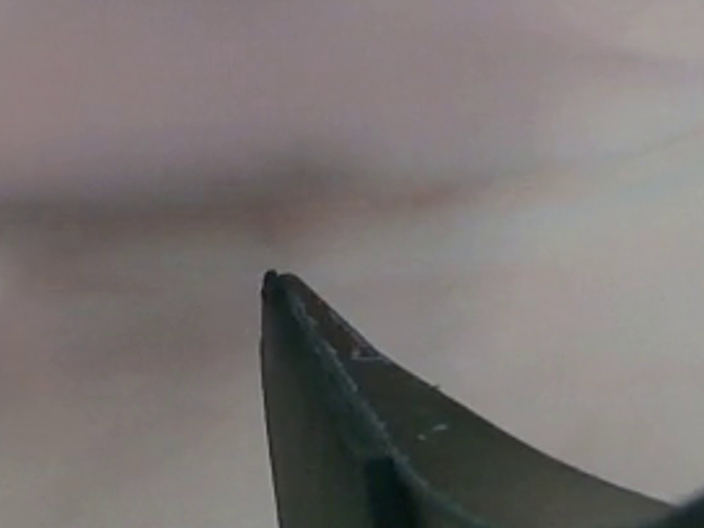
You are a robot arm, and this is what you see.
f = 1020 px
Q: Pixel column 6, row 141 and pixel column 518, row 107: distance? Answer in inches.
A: 3.4
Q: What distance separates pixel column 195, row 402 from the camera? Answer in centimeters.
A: 18.3
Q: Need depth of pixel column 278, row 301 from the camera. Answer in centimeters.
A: 14.0
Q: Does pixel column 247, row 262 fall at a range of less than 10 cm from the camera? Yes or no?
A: no
